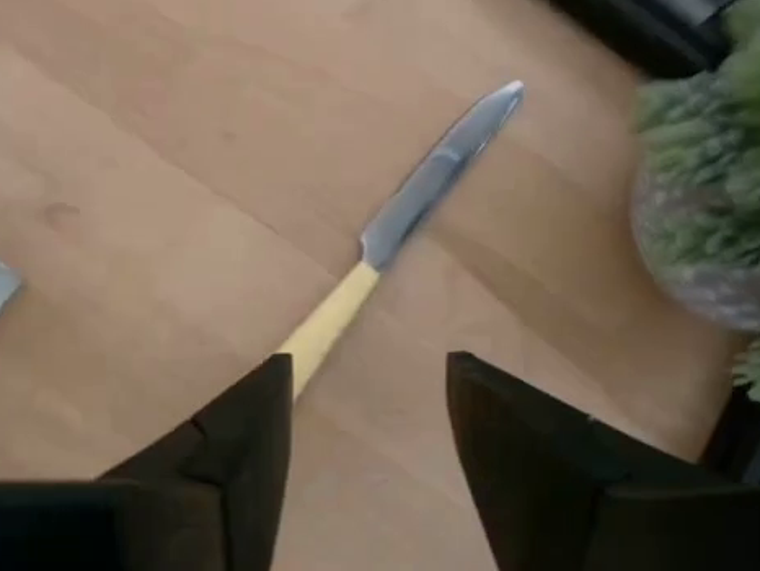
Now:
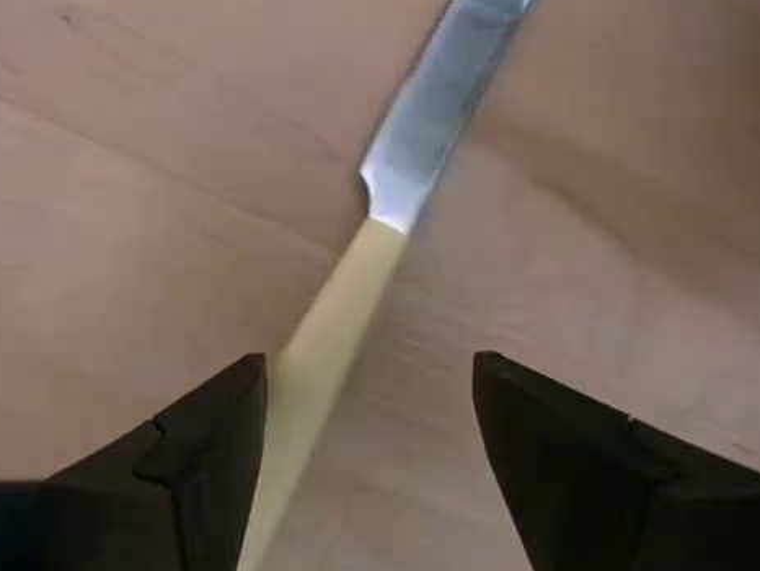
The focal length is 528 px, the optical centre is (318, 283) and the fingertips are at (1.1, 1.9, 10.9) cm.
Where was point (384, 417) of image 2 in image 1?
[354, 384]
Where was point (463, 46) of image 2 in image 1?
[433, 176]
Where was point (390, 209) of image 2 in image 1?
[373, 260]
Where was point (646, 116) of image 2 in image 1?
[528, 241]
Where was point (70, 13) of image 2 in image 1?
[230, 133]
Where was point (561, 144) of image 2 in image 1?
[478, 245]
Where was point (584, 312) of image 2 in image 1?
[488, 348]
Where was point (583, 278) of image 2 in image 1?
[486, 326]
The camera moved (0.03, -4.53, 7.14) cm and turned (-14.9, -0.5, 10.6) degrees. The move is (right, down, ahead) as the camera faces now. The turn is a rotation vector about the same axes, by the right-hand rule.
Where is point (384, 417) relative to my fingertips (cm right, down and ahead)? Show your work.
Same point in image 1: (354, 384)
Lens distortion: small
Without the rotation = (354, 384) rotated by (14.9, 0.5, -10.6) degrees = (363, 238)
Parallax in y = 238 - 417 = -179 px
Pixels from centre = 238 - 283 = -45 px
Depth = (focal length × move down - pixels from centre × move ahead) / parallax = (528 × (-4.53) - (-45) × 7.14) / (-179) = (-2391.84 - (-321.3)) / (-179) = -2070.54 / (-179) = 11.6 cm
Right of the camera = (x - centre x) × depth / focal length = (384 - 318) × 11.6 / 528 = 1.4 cm
Down from the camera = (y - centre y) × depth / focal length = (417 - 283) × 11.6 / 528 = 2.9 cm
Offset = (right, down, depth) - fingertips = (1.4, 2.9, 11.6) - (1.1, 1.9, 10.9) = (0.3, 1.0, 0.7) cm
Between the fingers? maybe
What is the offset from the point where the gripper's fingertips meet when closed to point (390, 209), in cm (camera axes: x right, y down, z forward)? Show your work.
Same point in image 1: (373, 260)
Lens distortion: small
Without the rotation = (373, 260) rotated by (14.9, 0.5, -10.6) degrees = (362, 107)
Parallax in y = 107 - 209 = -102 px
Pixels from centre = 107 - 283 = -176 px
Depth = (focal length × move down - pixels from centre × move ahead) / parallax = (528 × (-4.53) - (-176) × 7.14) / (-102) = (-2391.84 - (-1256.64)) / (-102) = -1135.2 / (-102) = 11.1 cm
Right of the camera = (x - centre x) × depth / focal length = (390 - 318) × 11.1 / 528 = 1.5 cm
Down from the camera = (y - centre y) × depth / focal length = (209 - 283) × 11.1 / 528 = -1.6 cm
Offset = (right, down, depth) - fingertips = (1.5, -1.6, 11.1) - (1.1, 1.9, 10.9) = (0.4, -3.5, 0.2) cm
Between the fingers? no
